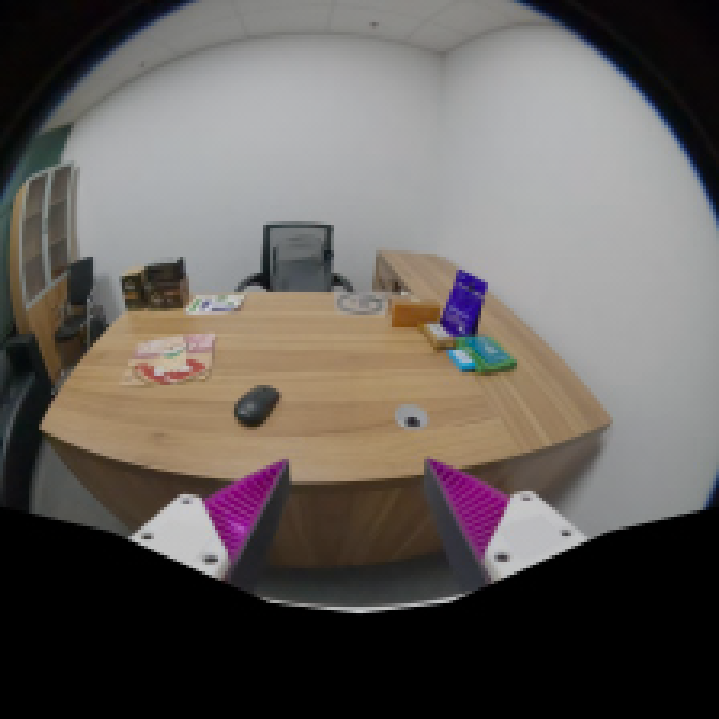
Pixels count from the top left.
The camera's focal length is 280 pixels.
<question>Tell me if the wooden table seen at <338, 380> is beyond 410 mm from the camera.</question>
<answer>yes</answer>
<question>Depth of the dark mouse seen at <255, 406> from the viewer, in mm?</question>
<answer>Roughly 481 mm.</answer>
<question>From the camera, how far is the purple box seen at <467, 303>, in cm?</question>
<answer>Close to 79.5 cm.</answer>
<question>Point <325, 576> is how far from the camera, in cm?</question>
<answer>Looks like 82.7 cm.</answer>
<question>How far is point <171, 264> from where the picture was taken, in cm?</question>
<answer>Maybe 73.4 cm.</answer>
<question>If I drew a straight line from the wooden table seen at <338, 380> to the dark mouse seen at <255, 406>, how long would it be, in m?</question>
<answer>roughly 0.201 m</answer>
